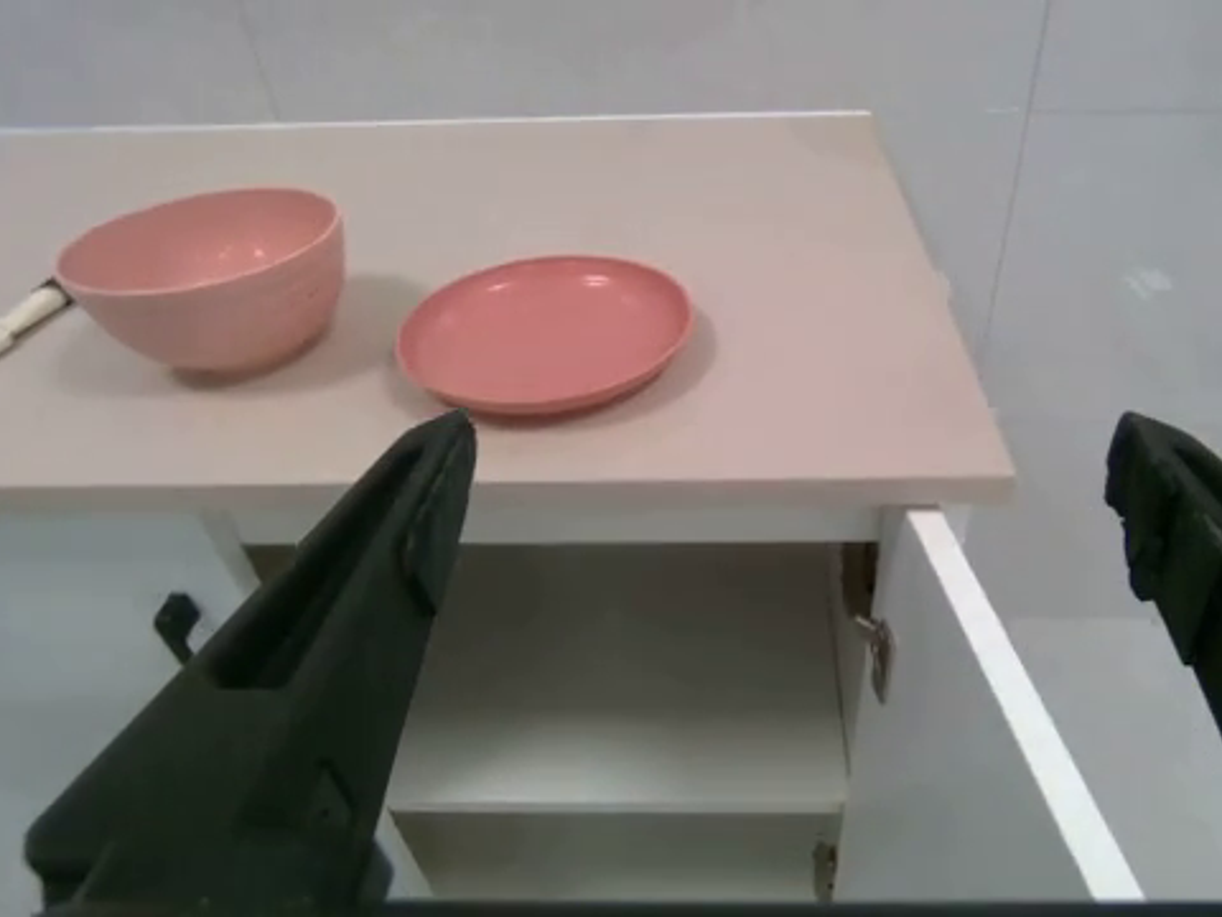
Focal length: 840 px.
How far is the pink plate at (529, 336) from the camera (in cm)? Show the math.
Real size ≈ 16.5 cm
Edge pixels: (398, 336), (686, 336)
Size in pixels = 686 - 398 = 288 px
Depth = focal length * real size / size in pixels = 840 * 16.5 / 288 = 48.1 cm
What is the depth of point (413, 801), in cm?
66.1
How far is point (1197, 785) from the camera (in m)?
1.032
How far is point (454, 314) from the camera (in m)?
0.511
